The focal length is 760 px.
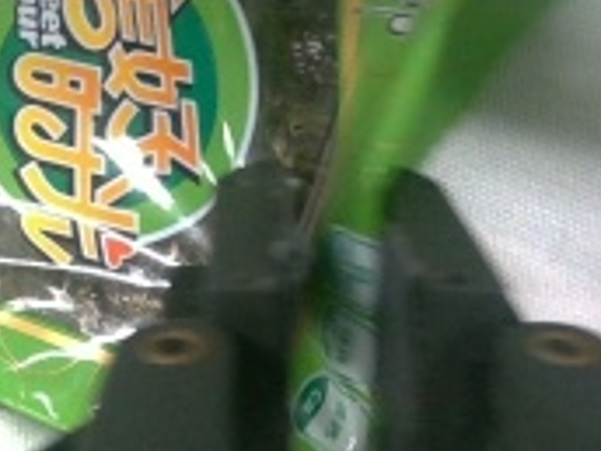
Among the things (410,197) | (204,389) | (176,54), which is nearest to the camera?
(204,389)

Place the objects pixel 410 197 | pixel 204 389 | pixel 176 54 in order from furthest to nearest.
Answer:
pixel 176 54 > pixel 410 197 > pixel 204 389

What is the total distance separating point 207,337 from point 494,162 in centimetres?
5.9

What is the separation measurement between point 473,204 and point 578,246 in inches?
0.62

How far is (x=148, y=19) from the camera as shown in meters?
0.113

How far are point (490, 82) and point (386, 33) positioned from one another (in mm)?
30

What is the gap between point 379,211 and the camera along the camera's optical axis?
0.286 feet

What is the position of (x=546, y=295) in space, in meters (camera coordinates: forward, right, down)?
(0.114, 0.036, 0.010)

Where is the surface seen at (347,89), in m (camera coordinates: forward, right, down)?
(0.089, 0.005, -0.016)

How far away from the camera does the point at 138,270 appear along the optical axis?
0.106m

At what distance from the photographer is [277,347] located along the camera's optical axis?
3.01 inches

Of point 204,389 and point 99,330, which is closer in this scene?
point 204,389

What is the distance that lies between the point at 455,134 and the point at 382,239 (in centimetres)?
3.7

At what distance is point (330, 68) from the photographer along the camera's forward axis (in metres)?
0.092

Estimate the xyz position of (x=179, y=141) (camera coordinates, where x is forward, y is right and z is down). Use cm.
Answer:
(11.3, -1.8, -1.3)

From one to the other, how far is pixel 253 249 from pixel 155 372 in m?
0.017

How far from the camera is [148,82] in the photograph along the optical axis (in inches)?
4.50

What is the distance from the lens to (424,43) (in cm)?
8.6

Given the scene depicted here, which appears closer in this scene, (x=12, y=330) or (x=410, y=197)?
(x=410, y=197)

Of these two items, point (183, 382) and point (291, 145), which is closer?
point (183, 382)

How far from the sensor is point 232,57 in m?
0.110

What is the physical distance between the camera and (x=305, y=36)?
0.353ft

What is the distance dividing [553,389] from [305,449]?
0.035 metres
